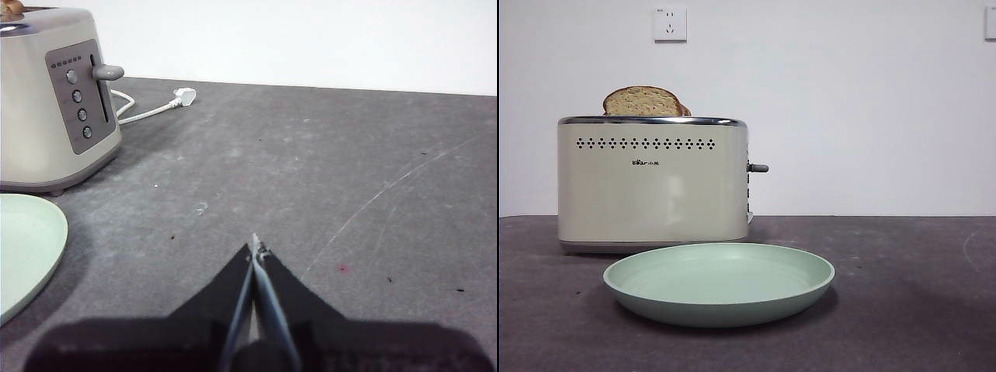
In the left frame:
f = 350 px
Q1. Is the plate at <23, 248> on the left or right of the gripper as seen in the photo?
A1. Left.

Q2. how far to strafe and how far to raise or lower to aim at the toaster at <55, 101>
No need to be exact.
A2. Left by 200 millimeters, up by 22 millimeters.

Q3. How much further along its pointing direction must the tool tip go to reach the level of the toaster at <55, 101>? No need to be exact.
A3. 244 millimeters.

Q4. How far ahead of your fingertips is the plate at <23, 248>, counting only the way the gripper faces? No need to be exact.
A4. 152 millimeters.

